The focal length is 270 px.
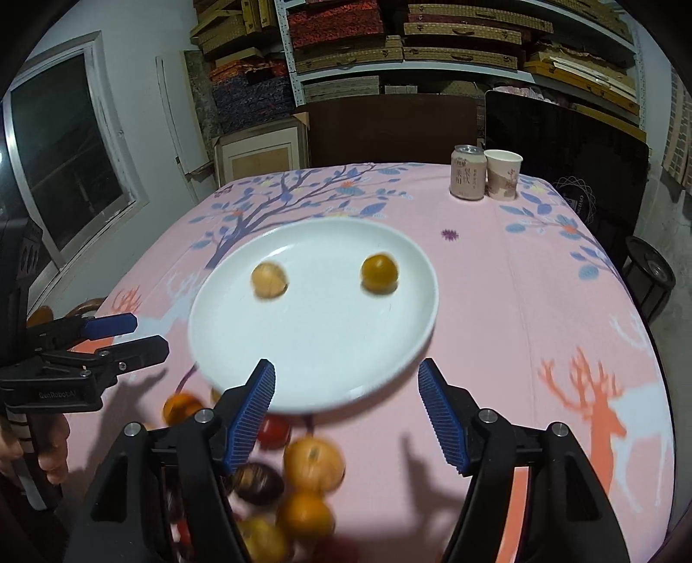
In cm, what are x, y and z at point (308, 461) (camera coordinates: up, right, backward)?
(-10.7, -2.6, -14.8)

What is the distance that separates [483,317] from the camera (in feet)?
0.79

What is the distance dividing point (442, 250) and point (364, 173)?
313mm

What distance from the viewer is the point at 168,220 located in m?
1.23

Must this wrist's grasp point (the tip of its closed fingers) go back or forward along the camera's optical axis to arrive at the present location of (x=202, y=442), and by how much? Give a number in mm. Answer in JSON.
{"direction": "back", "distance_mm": 68}

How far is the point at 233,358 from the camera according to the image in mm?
238

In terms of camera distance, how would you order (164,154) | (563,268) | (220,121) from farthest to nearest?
(220,121)
(164,154)
(563,268)

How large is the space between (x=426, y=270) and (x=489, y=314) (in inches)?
3.17

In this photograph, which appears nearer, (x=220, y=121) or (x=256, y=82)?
(x=256, y=82)

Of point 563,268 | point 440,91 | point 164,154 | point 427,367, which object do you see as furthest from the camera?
point 164,154

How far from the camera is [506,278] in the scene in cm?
27.3

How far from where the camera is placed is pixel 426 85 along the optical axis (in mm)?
949

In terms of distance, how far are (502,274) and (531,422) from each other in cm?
17.8

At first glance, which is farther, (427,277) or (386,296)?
(386,296)

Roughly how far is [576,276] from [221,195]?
0.76 meters

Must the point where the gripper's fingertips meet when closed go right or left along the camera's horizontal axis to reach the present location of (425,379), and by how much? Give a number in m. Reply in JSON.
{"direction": "right", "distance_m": 0.032}

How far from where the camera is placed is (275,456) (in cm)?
17.7

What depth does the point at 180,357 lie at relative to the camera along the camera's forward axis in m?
0.26

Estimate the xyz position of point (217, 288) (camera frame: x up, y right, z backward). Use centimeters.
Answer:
(0.8, -15.5, -29.2)

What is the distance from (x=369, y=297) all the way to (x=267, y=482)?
0.20 metres

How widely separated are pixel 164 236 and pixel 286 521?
593 mm

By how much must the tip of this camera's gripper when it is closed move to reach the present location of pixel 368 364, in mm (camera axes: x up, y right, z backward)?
(-21, 16, -87)

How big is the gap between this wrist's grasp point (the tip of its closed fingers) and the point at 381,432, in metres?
0.09

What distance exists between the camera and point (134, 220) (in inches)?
40.23

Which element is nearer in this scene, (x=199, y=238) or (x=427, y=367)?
(x=427, y=367)

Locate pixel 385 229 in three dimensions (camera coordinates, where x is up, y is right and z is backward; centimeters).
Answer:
(7.9, 4.5, -31.3)

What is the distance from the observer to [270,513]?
0.14 metres
